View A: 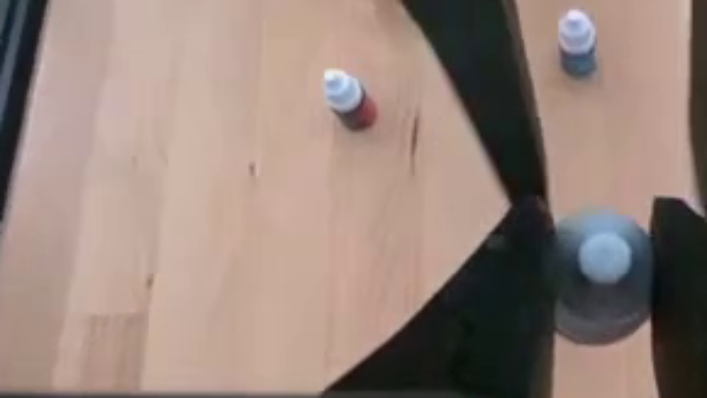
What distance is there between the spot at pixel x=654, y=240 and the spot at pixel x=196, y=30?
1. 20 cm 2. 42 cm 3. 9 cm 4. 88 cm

2

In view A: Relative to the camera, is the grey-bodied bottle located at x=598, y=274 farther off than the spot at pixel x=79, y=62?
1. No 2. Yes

1

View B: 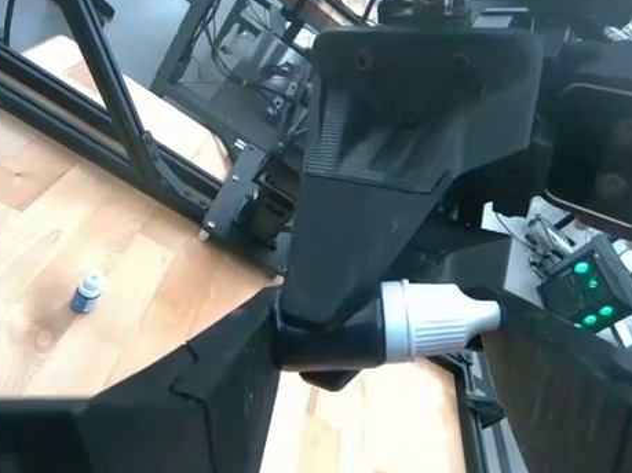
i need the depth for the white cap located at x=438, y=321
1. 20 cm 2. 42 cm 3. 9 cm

3

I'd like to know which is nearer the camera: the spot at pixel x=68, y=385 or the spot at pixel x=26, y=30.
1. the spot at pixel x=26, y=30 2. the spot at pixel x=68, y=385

2

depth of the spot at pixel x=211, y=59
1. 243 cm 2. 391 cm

1

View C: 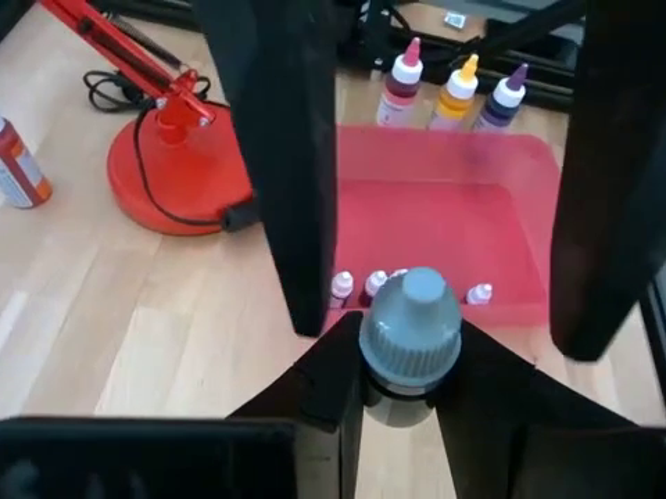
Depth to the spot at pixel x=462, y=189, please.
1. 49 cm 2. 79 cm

1

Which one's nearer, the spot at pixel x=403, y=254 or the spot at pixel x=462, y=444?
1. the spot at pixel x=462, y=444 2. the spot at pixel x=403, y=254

1

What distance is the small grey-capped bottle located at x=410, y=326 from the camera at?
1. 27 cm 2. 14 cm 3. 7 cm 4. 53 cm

3

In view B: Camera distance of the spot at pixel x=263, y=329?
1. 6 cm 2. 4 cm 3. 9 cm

3

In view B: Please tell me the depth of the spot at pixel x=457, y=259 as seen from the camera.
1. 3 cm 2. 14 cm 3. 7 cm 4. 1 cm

2

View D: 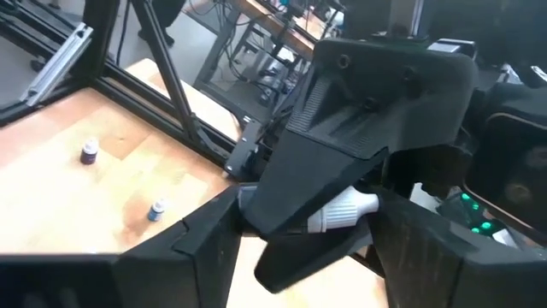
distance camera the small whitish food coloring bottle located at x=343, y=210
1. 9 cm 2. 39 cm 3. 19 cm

1

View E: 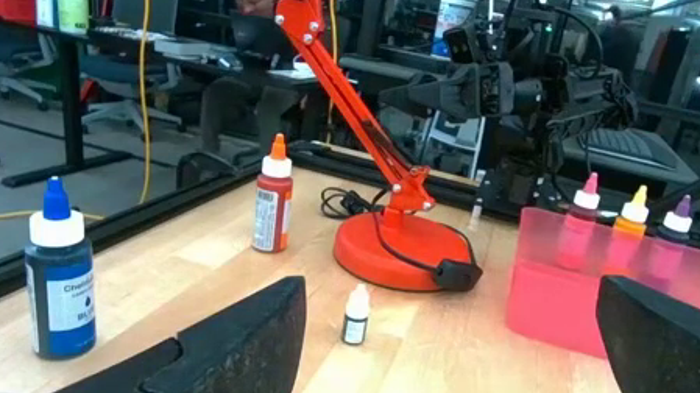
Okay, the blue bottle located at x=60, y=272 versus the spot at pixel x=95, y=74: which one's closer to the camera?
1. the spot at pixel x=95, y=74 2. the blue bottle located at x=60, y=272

2

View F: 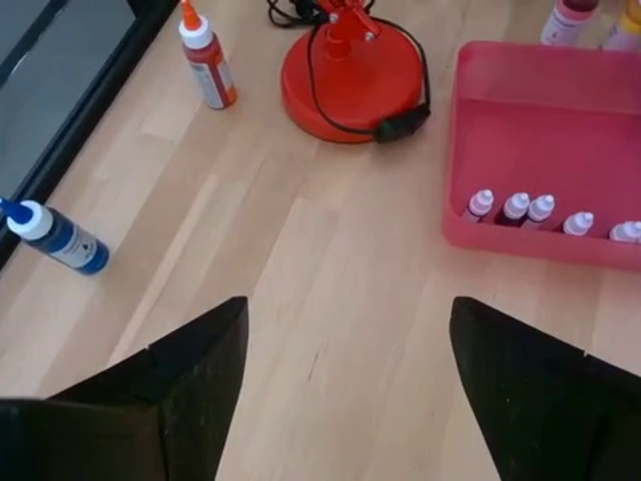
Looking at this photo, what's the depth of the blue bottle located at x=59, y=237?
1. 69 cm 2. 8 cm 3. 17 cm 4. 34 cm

4

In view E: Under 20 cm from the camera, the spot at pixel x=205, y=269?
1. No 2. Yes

1

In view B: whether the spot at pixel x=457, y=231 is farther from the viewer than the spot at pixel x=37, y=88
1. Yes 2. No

2

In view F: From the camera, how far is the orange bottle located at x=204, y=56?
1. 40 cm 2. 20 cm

1

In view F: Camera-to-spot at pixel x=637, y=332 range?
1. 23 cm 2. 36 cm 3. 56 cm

2

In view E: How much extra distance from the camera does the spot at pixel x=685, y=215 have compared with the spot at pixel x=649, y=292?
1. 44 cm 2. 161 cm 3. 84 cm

1

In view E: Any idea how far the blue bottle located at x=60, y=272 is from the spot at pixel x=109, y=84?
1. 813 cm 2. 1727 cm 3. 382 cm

3

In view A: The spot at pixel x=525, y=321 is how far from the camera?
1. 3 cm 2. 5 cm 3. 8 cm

3

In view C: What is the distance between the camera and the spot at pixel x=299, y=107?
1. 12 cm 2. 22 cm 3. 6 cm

3

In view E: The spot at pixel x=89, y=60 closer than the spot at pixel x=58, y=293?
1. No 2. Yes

1

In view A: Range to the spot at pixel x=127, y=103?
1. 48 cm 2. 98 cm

1

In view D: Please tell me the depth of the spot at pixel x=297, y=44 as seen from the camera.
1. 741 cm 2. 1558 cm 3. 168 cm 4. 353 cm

3

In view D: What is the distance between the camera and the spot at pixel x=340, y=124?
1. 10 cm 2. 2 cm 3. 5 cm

1

